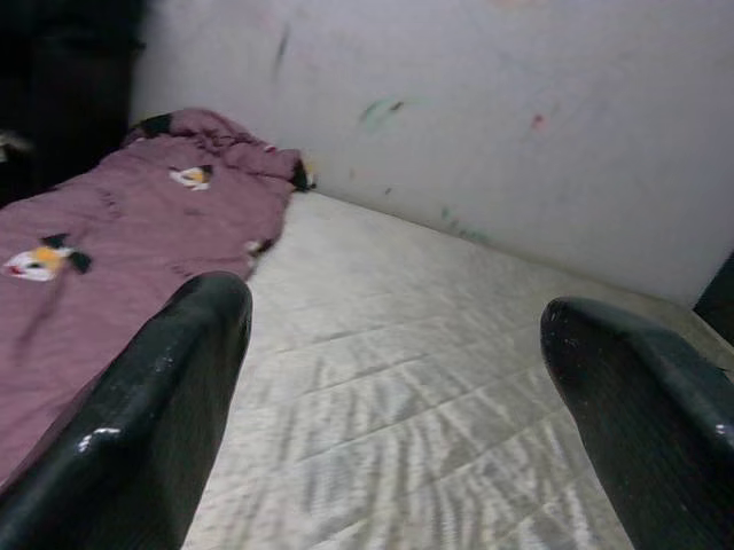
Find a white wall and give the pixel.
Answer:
[482, 102]

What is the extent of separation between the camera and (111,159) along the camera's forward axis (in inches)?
40.68

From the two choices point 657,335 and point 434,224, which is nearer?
point 657,335

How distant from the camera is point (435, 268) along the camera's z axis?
3.641ft

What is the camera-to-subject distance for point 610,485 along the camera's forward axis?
0.076 metres

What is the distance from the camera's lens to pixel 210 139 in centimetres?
121.2

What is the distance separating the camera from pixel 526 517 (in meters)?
0.555

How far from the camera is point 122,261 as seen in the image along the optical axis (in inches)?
28.84

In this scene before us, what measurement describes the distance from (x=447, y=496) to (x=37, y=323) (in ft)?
1.766

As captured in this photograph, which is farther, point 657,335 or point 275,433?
point 275,433

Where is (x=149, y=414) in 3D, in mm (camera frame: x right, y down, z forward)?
(-28, 18, 58)

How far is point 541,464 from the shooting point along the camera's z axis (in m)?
0.643

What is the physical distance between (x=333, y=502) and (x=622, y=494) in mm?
480

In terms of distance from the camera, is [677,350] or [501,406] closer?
[677,350]

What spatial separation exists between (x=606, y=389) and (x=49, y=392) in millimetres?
554

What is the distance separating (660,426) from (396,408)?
2.014ft

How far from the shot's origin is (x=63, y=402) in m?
0.468

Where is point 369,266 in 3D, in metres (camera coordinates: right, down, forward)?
(0.000, -0.019, 1.017)
